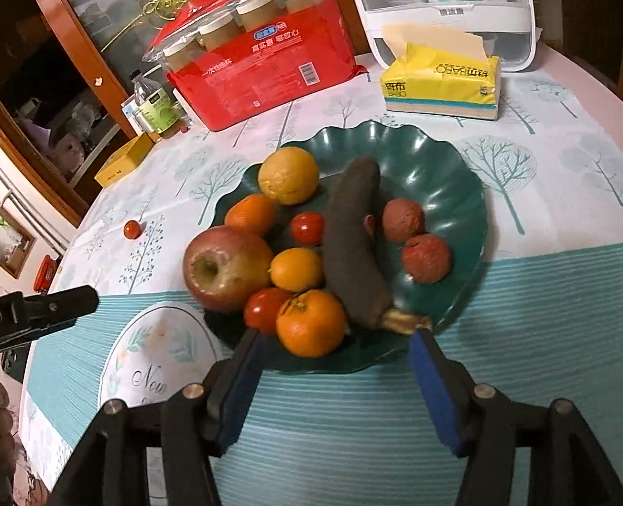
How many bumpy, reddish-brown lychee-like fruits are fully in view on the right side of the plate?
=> There are two of them on the right side of the plate.
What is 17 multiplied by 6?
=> 102
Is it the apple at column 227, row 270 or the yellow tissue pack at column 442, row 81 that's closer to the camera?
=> apple
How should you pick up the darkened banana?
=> Grip it gently around the middle, since an overripe banana can be soft and squash easily.
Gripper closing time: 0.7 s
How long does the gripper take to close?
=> 0.7 s
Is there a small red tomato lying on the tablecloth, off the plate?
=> Yes, a small red tomato is on the tablecloth to the left of the plate.
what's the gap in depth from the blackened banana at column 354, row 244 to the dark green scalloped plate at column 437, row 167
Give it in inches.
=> 1.2
